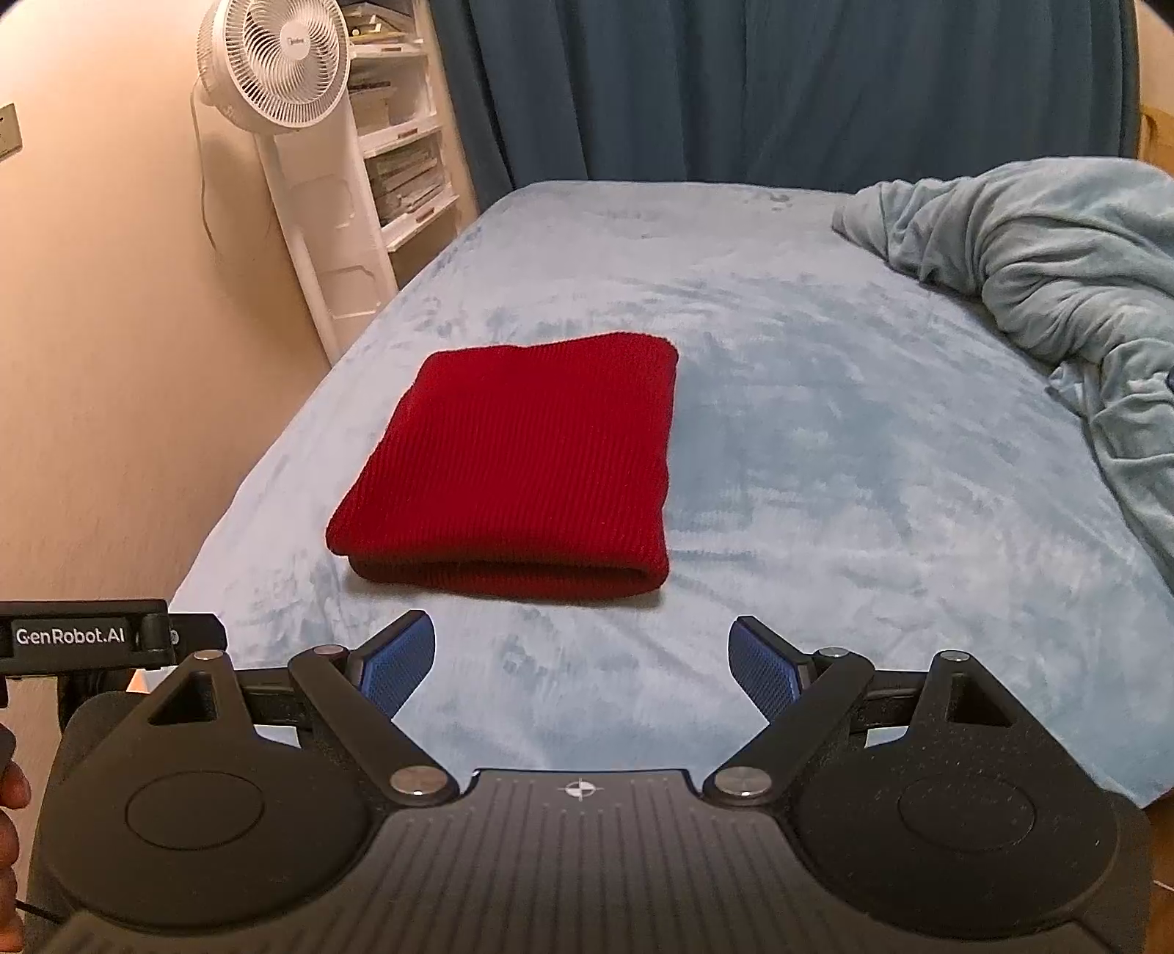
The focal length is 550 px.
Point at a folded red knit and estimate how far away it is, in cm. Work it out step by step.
Pixel: (513, 470)
Endpoints: (368, 457), (668, 470)
Span in the image = √((668 - 368)² + (470 - 457)²) = 300 px
True span ≈ 24.3 cm
Distance = focal length × true span / span in the image = 550 × 24.3 / 300 = 44.5 cm
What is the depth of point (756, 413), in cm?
55.8
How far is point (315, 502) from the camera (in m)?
0.51
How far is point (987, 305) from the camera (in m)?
0.68
